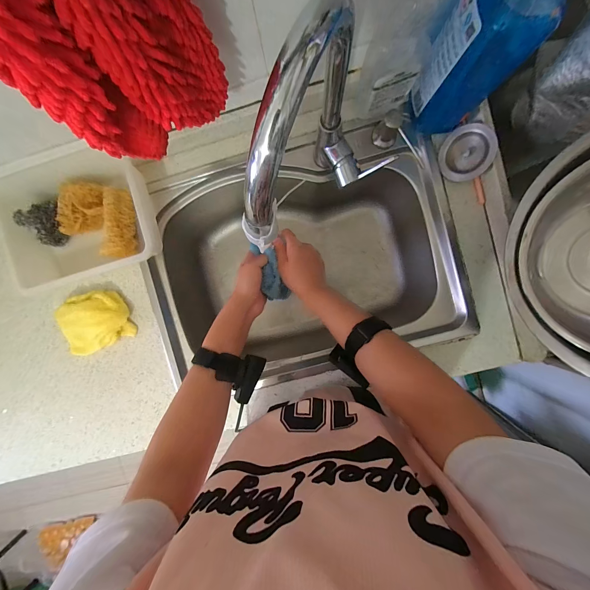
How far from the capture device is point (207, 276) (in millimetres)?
703

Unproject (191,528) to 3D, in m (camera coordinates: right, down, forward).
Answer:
(-0.077, 0.173, 0.207)

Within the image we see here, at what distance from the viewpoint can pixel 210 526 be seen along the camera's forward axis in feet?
0.676

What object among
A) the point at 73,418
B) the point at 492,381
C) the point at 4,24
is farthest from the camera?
the point at 492,381

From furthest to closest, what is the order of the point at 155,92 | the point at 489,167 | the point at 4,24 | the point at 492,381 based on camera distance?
the point at 492,381 → the point at 489,167 → the point at 155,92 → the point at 4,24

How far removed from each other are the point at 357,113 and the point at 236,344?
436 millimetres

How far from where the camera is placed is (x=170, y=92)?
0.260 meters

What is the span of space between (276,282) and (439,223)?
31.8 centimetres

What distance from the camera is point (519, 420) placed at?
102.4 cm

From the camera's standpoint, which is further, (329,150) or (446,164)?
(446,164)

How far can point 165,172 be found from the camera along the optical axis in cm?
52.0

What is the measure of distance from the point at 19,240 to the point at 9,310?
166 mm

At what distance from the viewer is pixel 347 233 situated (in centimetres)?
69.4

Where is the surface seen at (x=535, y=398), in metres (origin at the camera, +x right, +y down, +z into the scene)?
(0.798, 0.342, 0.927)

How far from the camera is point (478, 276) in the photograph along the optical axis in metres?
0.503

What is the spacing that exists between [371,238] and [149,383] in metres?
0.583

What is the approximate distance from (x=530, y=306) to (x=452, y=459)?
0.912 feet

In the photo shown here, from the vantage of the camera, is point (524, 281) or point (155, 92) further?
point (524, 281)

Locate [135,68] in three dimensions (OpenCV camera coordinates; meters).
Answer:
(-0.127, -0.181, 0.222)

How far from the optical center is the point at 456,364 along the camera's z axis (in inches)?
20.12

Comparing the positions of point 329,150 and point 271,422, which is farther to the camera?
point 329,150

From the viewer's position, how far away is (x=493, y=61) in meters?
0.369

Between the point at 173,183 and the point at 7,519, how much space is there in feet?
6.979
